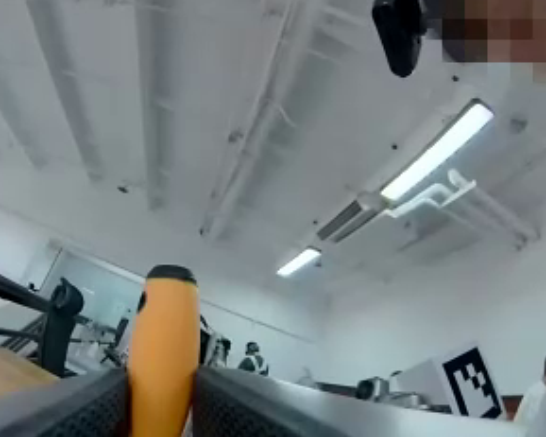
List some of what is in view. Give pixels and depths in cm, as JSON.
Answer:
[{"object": "screwdriver", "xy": [161, 375], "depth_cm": 9.2}]

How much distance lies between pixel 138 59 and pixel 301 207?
113.85 inches

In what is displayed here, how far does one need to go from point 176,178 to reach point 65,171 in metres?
2.691

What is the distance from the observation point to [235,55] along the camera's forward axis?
2647 mm

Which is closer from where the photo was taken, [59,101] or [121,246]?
[59,101]

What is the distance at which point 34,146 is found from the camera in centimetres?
420.9

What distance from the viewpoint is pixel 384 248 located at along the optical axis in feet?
14.510

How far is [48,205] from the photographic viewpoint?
4.417 metres

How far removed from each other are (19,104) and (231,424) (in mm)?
5577

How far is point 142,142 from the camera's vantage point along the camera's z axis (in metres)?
3.867

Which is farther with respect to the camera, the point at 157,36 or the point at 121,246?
the point at 121,246

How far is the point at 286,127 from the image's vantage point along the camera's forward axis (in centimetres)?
324.1

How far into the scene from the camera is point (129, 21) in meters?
2.398

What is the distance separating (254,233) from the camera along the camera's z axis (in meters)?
5.348

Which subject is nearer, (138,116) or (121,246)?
(138,116)

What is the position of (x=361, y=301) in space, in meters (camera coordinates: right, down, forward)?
(1.640, 1.448, 5.318)

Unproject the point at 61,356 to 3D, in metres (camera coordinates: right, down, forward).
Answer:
(-0.979, 0.698, 1.034)

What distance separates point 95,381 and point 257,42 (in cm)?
293.4
